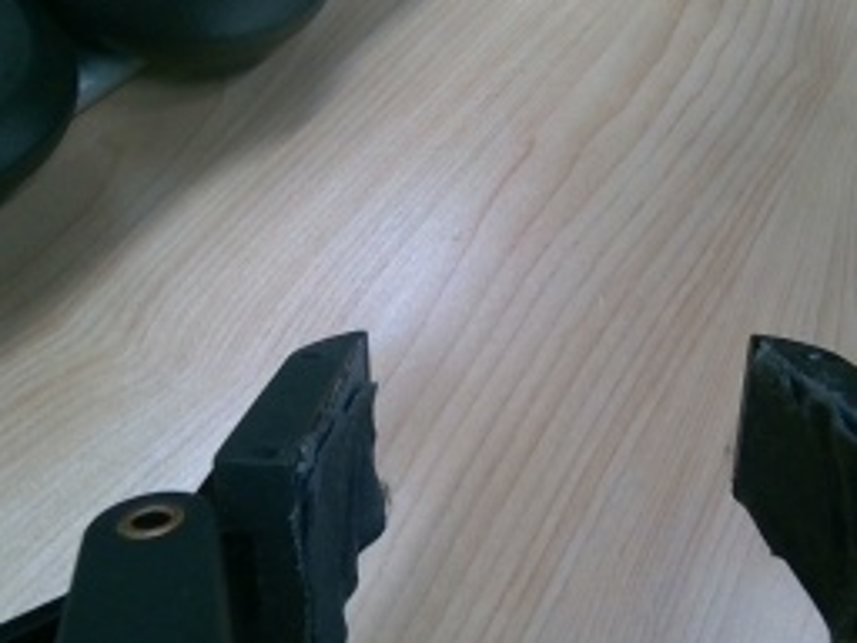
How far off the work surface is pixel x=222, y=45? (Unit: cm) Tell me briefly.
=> It's 2.9 cm up.
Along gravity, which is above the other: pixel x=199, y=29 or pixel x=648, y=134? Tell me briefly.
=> It's pixel x=199, y=29.
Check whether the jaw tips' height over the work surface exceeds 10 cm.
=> no
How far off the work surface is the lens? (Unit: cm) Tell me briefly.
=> It's 17.5 cm up.
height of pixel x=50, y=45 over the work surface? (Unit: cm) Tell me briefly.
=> It's 3.3 cm up.
